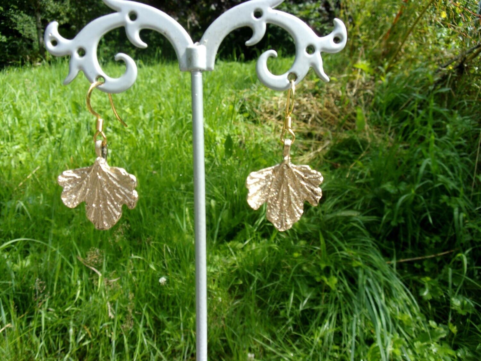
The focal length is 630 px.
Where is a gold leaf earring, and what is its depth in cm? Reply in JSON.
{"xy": [284, 181], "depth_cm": 19.3}
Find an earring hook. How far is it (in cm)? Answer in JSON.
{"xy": [97, 115], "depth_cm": 19.0}
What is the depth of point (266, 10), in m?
0.19
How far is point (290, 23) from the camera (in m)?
0.19
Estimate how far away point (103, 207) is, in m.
0.19
